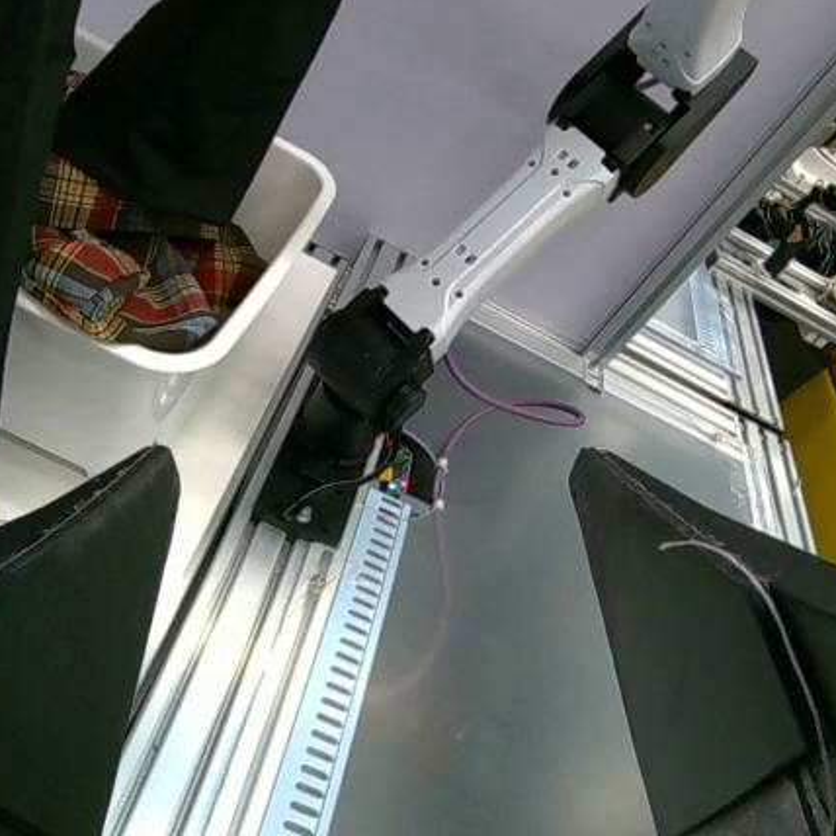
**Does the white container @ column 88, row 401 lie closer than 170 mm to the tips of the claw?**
no

